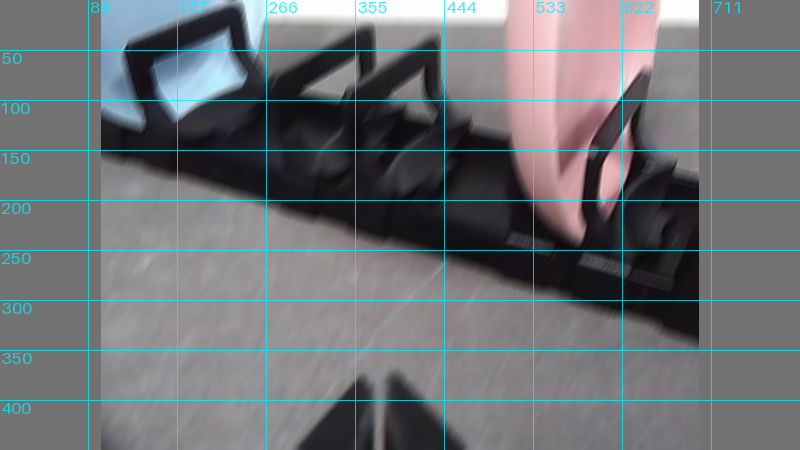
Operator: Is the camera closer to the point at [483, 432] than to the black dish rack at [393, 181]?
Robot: Yes.
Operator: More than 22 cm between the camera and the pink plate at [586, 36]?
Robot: Yes.
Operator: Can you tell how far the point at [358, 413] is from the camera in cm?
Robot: ~11 cm.
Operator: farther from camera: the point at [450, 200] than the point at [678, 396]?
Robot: Yes.
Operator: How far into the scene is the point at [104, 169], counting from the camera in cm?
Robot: ~44 cm.
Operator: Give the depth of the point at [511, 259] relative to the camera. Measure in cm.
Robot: ~34 cm.
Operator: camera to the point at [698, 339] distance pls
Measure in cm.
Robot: ~31 cm.
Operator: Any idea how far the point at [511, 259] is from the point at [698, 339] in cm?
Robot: ~9 cm.
